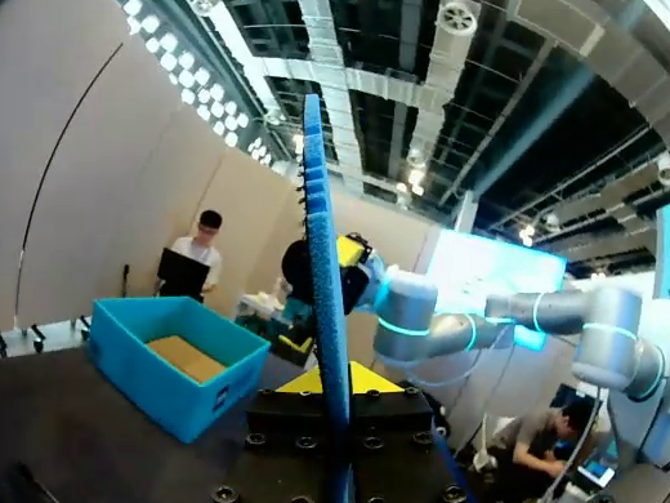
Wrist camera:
Measured from the camera, the closer of pixel column 178, row 66 and pixel column 384, row 125 is pixel column 178, row 66.
Of pixel column 209, row 328 and pixel column 516, row 384, the one farther from the camera is pixel column 516, row 384.
A straight line from pixel column 209, row 328 to pixel column 282, row 87 would be 20.7 ft long.
Pixel column 282, row 87 appears at a camera distance of 18.0 ft.
